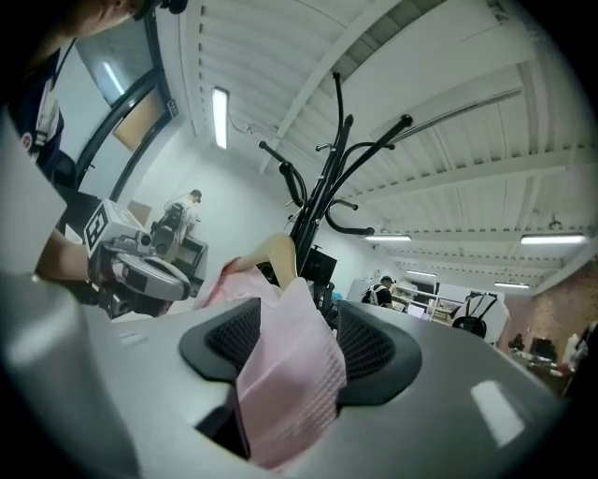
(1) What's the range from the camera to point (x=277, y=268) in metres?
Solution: 0.18 meters.
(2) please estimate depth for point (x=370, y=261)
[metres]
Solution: 4.61 meters.
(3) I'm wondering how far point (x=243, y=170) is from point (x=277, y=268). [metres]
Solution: 3.17 meters.
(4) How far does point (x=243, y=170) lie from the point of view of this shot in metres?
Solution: 2.79 meters.
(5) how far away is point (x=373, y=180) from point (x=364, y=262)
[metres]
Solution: 3.25 meters.
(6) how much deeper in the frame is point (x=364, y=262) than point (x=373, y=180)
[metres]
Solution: 2.46 meters.
